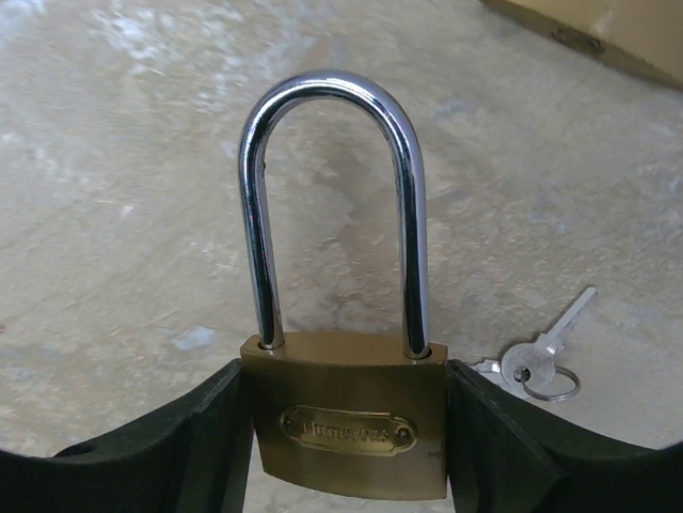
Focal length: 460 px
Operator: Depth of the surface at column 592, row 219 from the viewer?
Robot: ~15.0cm
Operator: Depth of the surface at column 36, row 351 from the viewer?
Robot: ~17.5cm
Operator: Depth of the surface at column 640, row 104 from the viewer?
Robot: ~13.9cm
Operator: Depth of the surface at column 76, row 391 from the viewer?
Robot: ~18.0cm
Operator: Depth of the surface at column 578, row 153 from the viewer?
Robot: ~14.4cm
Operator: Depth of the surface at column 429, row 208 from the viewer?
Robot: ~15.2cm
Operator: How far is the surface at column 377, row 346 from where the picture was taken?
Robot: ~12.6cm
